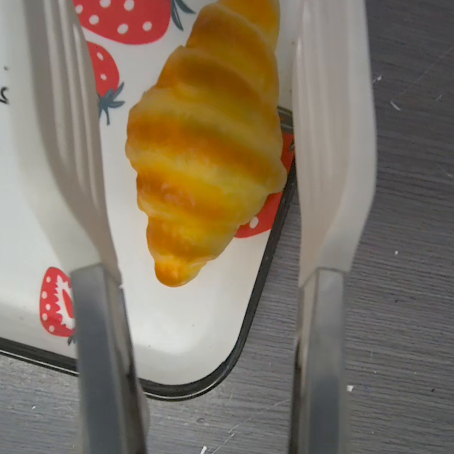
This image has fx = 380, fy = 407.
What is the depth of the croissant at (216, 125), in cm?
18.2
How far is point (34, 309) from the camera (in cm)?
22.2
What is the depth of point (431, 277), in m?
0.239
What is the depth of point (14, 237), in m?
0.216
